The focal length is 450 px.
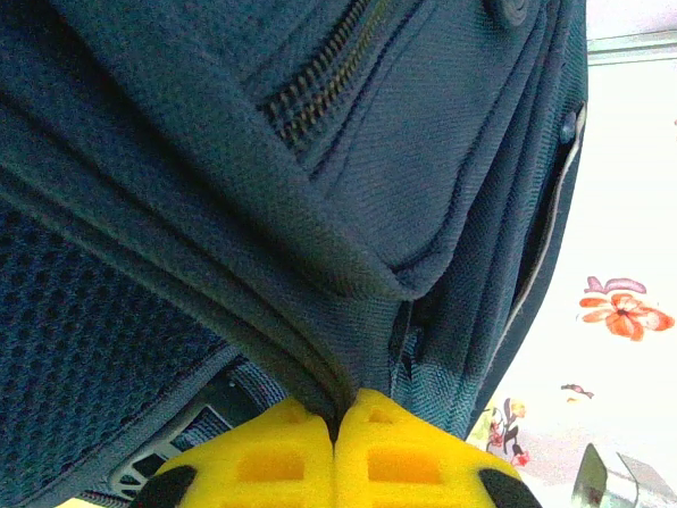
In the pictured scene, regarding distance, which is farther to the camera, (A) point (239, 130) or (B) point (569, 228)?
(B) point (569, 228)

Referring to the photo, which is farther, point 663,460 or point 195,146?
point 663,460

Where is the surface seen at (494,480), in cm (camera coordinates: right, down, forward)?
(2.1, 3.1, 6.1)

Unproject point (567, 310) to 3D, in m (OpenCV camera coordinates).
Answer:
(0.338, 0.084, 0.663)

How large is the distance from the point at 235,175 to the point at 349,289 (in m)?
0.040

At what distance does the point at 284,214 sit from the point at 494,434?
2.419ft

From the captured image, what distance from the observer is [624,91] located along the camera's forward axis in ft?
2.095

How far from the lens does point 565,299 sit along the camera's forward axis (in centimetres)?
66.5

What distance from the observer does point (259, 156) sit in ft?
0.239

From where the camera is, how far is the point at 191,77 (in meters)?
0.063

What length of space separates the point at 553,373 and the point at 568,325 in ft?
0.245

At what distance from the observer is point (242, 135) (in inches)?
2.77

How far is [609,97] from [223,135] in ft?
2.431

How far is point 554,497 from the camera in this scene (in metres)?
0.656

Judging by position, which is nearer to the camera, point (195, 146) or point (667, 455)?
point (195, 146)

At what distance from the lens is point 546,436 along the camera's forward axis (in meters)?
0.666

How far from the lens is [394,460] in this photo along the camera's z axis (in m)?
0.071

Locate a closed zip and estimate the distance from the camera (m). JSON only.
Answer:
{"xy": [329, 83], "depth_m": 0.092}
